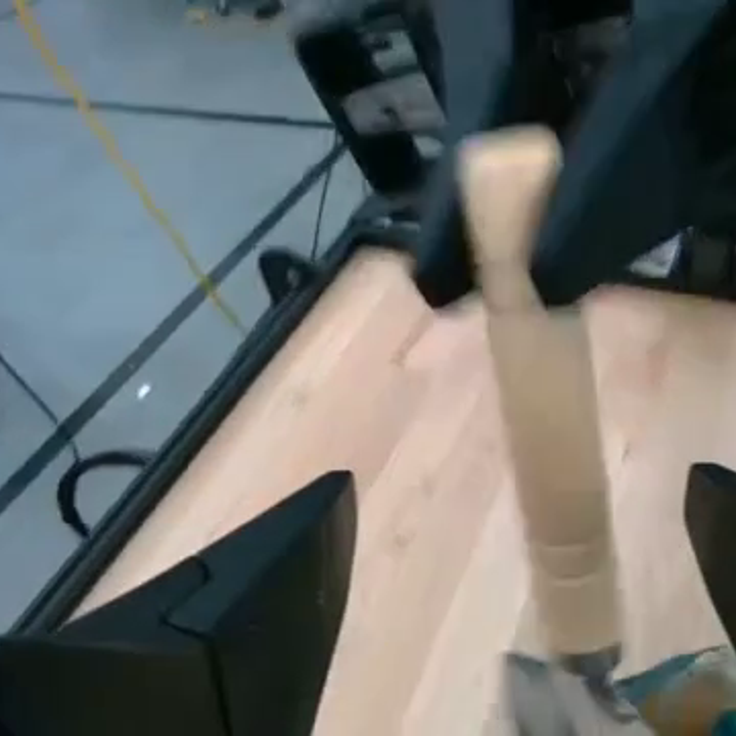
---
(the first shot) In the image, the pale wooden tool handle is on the right.
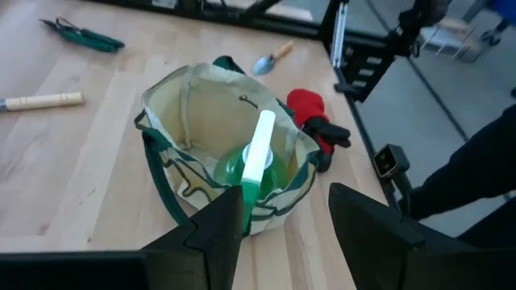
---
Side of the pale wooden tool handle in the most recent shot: left.
